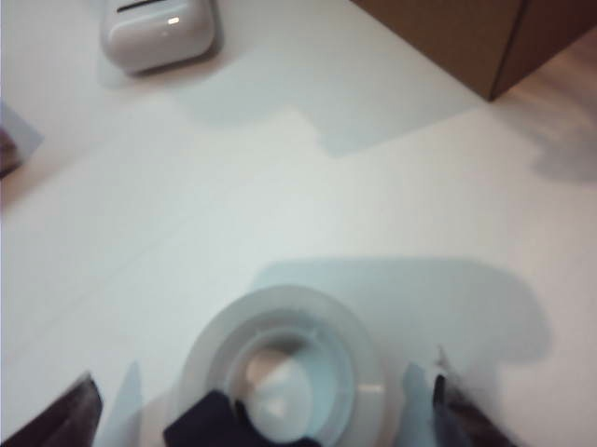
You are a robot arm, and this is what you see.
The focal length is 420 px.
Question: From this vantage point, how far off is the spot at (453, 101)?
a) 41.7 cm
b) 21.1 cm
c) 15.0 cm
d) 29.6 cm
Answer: c) 15.0 cm

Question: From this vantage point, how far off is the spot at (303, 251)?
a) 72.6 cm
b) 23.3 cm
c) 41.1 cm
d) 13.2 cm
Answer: d) 13.2 cm

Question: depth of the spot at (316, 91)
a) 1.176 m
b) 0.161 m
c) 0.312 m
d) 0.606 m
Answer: b) 0.161 m

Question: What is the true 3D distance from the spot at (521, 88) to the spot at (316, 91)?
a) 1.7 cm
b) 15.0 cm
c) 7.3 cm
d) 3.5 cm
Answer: c) 7.3 cm

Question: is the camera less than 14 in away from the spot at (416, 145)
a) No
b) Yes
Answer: b) Yes

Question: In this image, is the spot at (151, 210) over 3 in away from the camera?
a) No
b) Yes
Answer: b) Yes

